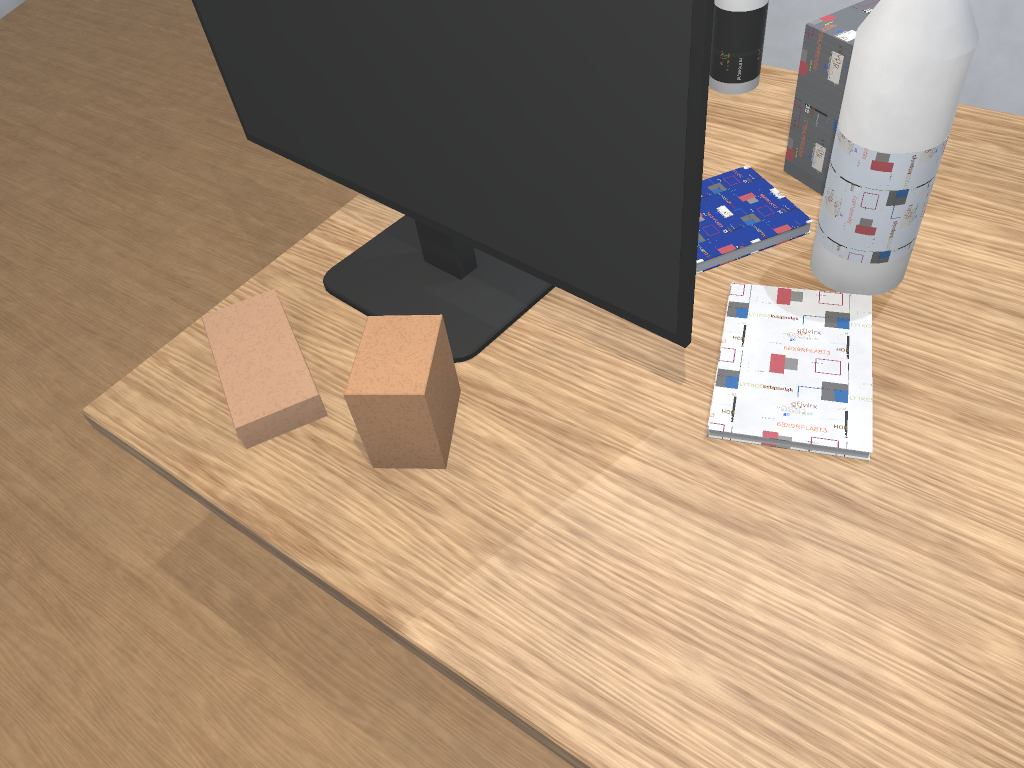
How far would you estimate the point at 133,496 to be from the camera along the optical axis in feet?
5.718

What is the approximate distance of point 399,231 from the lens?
35.77 inches

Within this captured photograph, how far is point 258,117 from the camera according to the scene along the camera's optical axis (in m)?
0.897

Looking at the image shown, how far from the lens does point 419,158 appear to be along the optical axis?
2.402 ft

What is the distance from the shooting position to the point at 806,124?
854mm

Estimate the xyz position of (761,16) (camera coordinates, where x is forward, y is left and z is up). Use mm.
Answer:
(975, -302, 445)

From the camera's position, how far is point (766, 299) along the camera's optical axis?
0.766m

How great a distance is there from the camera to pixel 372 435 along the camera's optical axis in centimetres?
66.2

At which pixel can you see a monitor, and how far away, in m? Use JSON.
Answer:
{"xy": [490, 146], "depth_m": 0.652}

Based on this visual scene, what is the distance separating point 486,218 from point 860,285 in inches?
14.13

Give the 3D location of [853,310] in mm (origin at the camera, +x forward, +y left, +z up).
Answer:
(743, -315, 68)

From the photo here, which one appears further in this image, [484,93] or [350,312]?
[350,312]

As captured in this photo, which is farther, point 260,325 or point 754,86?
point 754,86

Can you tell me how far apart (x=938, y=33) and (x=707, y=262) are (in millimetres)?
285

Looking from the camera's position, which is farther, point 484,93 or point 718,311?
point 718,311

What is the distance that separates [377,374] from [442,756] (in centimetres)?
90.5

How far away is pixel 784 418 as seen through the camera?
0.669 m

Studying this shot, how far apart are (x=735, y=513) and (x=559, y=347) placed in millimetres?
236
